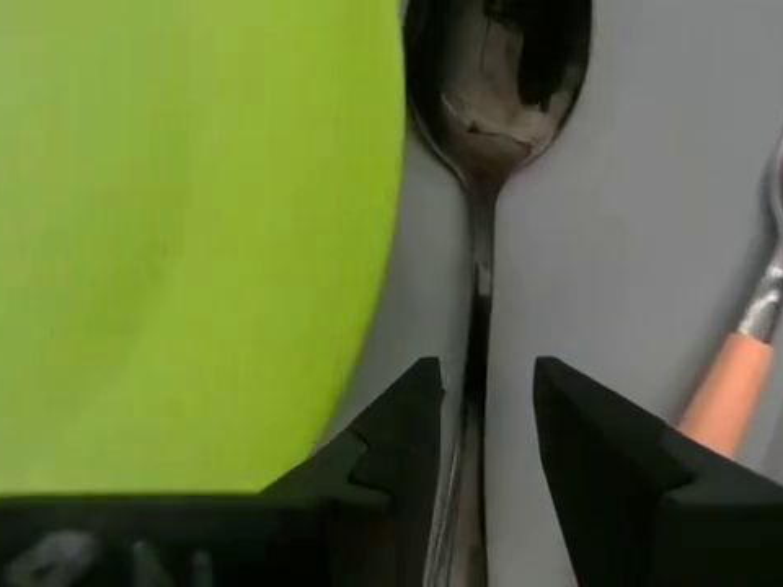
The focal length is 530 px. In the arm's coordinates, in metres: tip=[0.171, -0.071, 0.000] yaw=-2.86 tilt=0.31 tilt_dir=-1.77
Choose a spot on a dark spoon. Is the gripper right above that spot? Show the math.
Dark spoon: pixel (493, 82)
Going straight down, the gripper lands at: (482, 366)
Gap right in the picture: about 0.002 m
Gap up in the picture: about 0.065 m
Picture right, in the arm's axes = (cos(yaw), sin(yaw)) = (cos(-2.86), sin(-2.86)) = (-0.961, -0.278)
Picture up, in the arm's axes = (-sin(yaw), cos(yaw)) = (0.278, -0.961)
Move = gap right * picture right + gap up * picture up = 0.002 * (-0.961, -0.278) + 0.065 * (0.278, -0.961) = (0.016, -0.063) m
Goal = tip + move = (0.171, -0.071) + (0.016, -0.063) = (0.187, -0.134) m
Distance to move = sqrt(0.016^2 + (-0.063)^2) = 0.065 m
Lined up (within 0.02 m)? 0.065 >= 0.02, so no
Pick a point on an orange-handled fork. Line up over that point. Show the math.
Orange-handled fork: pixel (774, 279)
Going straight down, the gripper lands at: (482, 366)
Gap right in the picture: about 0.073 m
Gap up in the picture: about 0.019 m
Picture right, in the arm's axes = (cos(yaw), sin(yaw)) = (cos(-2.86), sin(-2.86)) = (-0.961, -0.278)
Picture up, in the arm's axes = (-sin(yaw), cos(yaw)) = (0.278, -0.961)
Move = gap right * picture right + gap up * picture up = 0.073 * (-0.961, -0.278) + 0.019 * (0.278, -0.961) = (-0.065, -0.039) m
Goal = tip + move = (0.171, -0.071) + (-0.065, -0.039) = (0.106, -0.110) m
Distance to move = sqrt((-0.065)^2 + (-0.039)^2) = 0.076 m
Lined up to begin with (within 0.02 m)? 0.076 >= 0.02, so no
